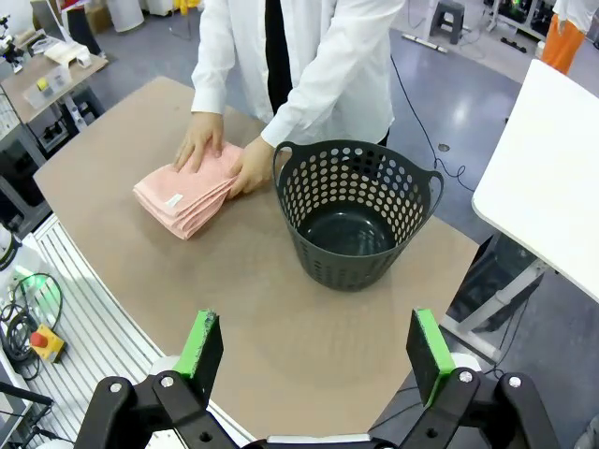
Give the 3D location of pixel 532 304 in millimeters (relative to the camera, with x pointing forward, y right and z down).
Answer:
(1472, 1218, 401)

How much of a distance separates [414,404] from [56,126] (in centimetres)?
312.8

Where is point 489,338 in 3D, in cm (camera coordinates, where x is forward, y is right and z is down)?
(140.5, 90.4, 53.0)

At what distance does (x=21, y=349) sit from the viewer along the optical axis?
685mm

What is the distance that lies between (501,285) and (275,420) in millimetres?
1034

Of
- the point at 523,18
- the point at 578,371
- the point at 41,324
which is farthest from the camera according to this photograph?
the point at 523,18

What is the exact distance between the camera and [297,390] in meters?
0.548

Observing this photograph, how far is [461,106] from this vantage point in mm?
2312

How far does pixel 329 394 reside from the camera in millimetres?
543

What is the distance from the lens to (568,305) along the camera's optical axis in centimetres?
144.4

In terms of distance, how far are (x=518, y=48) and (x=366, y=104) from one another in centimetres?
375.6

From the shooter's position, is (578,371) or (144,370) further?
(578,371)

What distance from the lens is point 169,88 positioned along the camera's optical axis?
1.045 m

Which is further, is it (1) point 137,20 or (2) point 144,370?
(1) point 137,20

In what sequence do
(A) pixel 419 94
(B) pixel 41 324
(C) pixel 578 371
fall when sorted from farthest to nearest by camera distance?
(A) pixel 419 94
(C) pixel 578 371
(B) pixel 41 324

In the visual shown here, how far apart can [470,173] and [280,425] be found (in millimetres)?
1933

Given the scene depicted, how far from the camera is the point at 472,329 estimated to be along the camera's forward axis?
4.695 ft

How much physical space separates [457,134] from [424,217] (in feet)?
6.445

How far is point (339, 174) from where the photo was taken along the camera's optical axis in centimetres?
64.9

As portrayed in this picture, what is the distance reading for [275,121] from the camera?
2.203 ft

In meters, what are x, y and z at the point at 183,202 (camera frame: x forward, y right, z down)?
(0.700, -0.257, -0.057)

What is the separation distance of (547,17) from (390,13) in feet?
15.229

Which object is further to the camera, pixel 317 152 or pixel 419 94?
pixel 419 94
